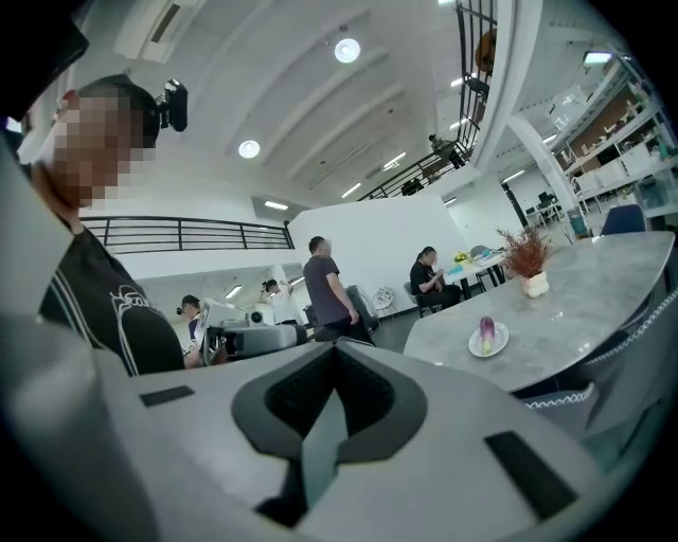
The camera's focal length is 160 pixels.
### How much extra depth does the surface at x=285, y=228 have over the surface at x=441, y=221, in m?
roughly 2.48 meters

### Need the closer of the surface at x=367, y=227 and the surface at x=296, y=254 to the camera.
the surface at x=367, y=227

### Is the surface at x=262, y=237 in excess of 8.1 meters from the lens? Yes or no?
no

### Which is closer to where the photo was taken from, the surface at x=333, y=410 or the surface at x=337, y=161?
the surface at x=333, y=410

